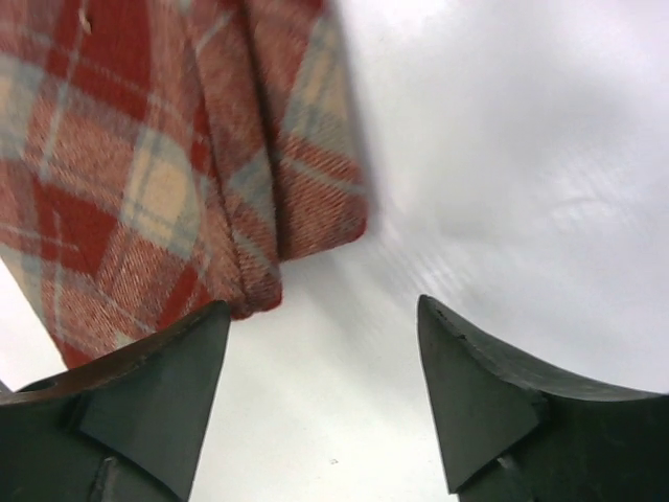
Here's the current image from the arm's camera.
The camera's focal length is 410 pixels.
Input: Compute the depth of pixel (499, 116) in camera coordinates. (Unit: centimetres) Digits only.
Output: 14.4
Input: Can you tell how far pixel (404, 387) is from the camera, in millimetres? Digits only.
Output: 210
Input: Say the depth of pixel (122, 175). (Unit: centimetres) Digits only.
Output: 18.3
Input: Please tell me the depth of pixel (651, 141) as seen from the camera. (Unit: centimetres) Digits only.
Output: 13.2
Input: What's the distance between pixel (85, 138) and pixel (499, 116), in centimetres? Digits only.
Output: 17.5
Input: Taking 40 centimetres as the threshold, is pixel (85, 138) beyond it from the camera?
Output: no
